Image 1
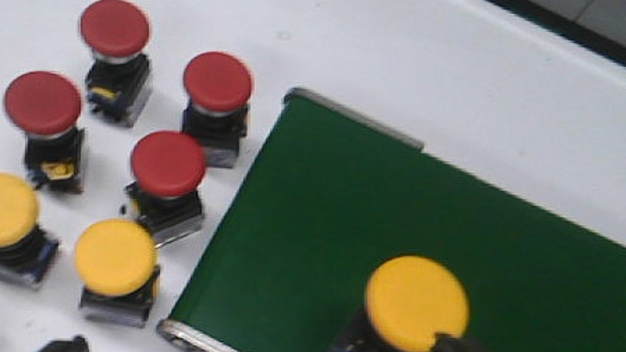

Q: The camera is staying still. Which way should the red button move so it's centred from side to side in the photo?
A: Right.
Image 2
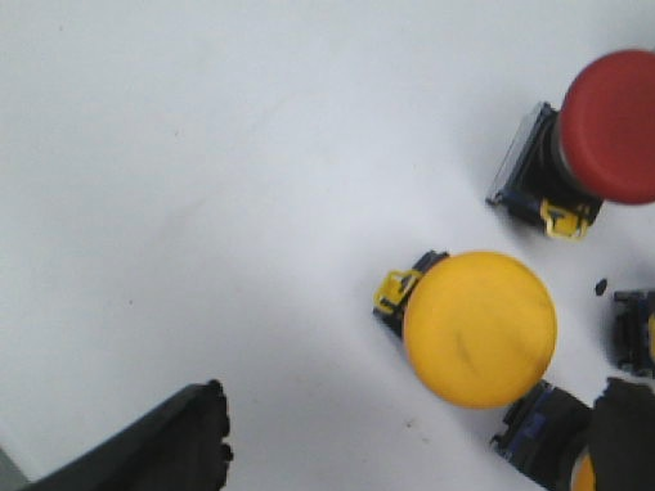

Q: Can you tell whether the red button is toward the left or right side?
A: Right.
